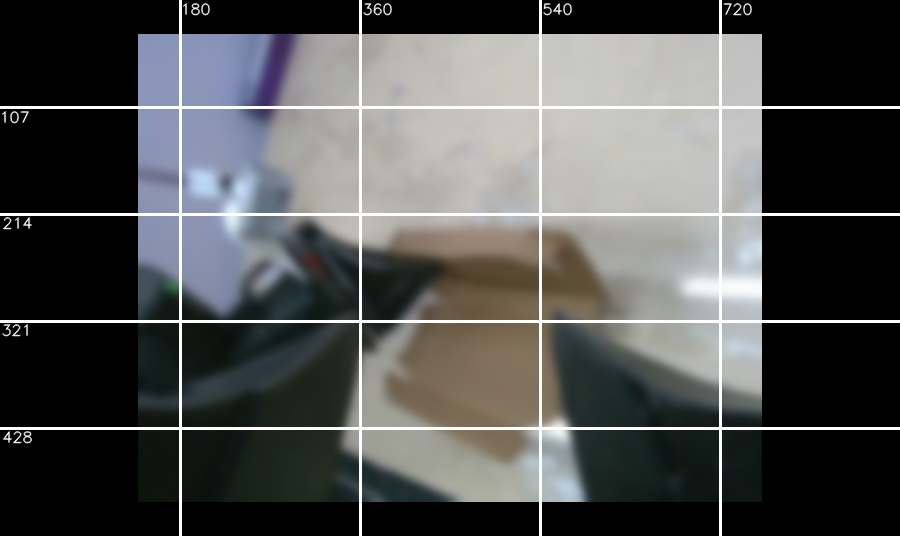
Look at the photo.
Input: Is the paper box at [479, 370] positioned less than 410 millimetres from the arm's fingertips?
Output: yes
